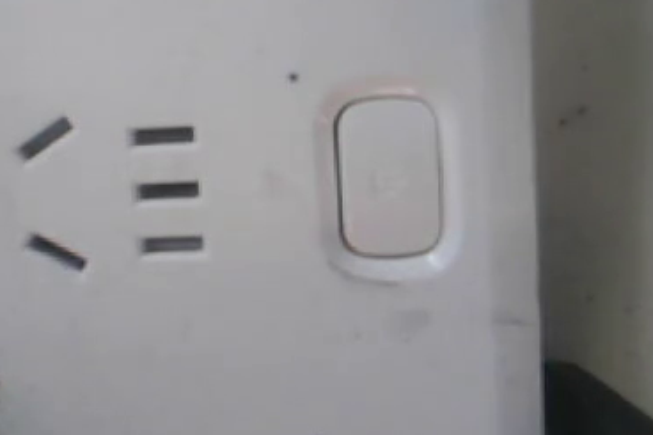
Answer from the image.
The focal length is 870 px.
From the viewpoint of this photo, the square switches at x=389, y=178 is 9 centimetres away.
